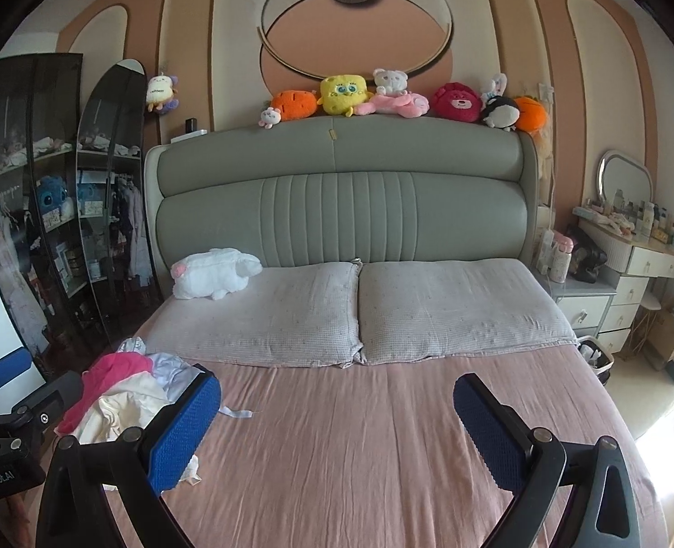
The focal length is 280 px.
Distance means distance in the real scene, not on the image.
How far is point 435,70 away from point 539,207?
67.1cm

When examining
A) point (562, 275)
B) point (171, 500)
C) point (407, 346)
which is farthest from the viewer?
point (562, 275)

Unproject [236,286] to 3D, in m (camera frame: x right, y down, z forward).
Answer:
(-0.324, 0.038, 0.873)

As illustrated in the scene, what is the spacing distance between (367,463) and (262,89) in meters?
1.241

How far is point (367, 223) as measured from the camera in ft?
2.975

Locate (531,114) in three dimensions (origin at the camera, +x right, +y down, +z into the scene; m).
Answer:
(0.728, -0.617, 0.744)

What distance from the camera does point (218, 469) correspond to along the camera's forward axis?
406 mm

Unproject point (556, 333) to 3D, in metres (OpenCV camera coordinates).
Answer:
(0.635, 0.160, 0.617)

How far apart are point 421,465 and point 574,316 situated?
3.221 feet

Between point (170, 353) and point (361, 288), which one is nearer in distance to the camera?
point (170, 353)

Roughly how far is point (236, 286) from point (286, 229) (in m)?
0.247

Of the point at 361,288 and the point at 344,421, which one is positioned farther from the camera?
the point at 361,288

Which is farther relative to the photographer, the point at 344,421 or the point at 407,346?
the point at 407,346

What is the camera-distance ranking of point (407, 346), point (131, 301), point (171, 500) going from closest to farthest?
point (171, 500)
point (407, 346)
point (131, 301)

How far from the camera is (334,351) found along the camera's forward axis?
66.1cm

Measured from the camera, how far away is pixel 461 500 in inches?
12.58

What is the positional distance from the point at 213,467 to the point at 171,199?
3.211ft

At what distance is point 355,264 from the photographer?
3.110 feet

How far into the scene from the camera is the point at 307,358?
0.662m

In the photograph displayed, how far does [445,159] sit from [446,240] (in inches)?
11.40

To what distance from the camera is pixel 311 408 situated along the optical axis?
548 mm

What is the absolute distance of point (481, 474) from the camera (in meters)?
0.357

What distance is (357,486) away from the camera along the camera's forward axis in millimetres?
377
